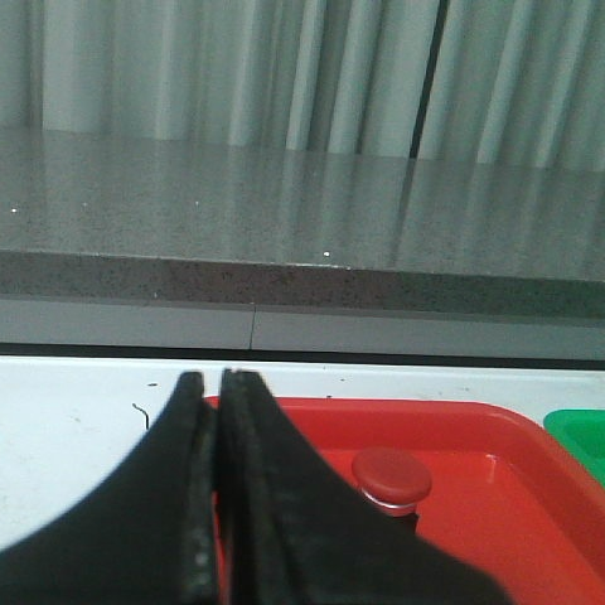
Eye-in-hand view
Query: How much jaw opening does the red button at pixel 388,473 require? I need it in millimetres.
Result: ~38 mm.
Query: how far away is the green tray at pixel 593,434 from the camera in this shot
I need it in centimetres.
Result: ~45.7 cm.
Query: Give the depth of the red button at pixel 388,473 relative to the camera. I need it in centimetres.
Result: ~30.4 cm.
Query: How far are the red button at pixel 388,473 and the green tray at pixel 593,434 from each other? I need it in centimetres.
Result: ~24.5 cm.
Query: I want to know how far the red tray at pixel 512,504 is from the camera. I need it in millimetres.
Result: ~402 mm.
